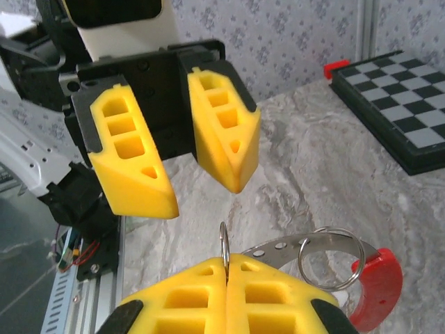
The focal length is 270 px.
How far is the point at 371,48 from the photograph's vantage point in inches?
29.92

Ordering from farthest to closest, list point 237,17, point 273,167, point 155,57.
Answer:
point 237,17 > point 273,167 > point 155,57

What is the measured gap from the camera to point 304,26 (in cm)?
70.6

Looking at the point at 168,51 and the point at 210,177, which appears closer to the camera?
the point at 168,51

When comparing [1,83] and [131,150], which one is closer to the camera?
[131,150]

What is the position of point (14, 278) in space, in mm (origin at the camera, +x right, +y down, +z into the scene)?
(-389, 207, 500)

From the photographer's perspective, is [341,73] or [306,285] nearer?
[306,285]

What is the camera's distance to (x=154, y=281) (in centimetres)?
41.7

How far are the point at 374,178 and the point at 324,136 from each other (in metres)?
0.144

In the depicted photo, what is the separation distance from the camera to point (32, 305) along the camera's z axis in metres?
0.447

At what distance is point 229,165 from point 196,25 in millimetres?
628

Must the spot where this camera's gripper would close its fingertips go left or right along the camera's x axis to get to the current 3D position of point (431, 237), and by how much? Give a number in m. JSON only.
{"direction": "right", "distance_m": 0.274}

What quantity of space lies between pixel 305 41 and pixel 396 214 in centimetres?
53.2

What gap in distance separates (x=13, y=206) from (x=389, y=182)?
2.740ft

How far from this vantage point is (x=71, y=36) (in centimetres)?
20.4

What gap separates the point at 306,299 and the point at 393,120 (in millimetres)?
520

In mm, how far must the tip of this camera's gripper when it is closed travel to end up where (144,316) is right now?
40

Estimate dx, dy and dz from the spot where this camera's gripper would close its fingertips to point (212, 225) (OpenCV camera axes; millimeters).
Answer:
(-19, 64, 375)

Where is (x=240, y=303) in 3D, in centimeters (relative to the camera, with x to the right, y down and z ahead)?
(0.4, 3.1, 6.2)

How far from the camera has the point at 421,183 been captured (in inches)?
16.52

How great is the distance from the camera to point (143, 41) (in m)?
0.148

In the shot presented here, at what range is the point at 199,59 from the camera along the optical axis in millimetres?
144

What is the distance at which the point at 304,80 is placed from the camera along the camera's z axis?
2.615ft

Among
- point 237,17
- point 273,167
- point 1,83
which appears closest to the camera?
point 1,83

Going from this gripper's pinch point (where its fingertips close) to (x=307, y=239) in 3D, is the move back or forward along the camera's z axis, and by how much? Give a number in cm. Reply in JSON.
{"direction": "forward", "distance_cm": 3.8}

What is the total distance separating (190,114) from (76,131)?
2.49 inches

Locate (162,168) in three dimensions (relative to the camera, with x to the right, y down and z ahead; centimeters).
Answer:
(-2.4, 0.1, 10.7)
